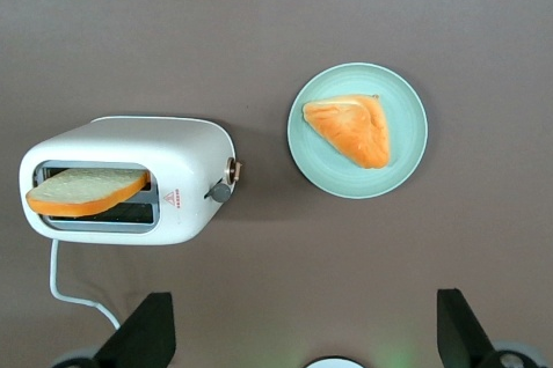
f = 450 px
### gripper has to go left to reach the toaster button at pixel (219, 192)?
Yes.

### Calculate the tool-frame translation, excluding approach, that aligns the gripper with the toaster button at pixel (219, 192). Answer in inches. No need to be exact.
Left: 5 in / down: 3 in.

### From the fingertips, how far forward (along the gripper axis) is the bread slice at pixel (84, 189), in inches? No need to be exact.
~13 in.

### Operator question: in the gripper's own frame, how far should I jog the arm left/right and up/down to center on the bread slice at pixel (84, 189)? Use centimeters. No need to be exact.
Left: 27 cm / down: 5 cm.

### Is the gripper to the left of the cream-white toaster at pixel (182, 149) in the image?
No.

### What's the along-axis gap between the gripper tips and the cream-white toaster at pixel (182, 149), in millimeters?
~375 mm.

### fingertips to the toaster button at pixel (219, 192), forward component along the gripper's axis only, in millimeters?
~381 mm.

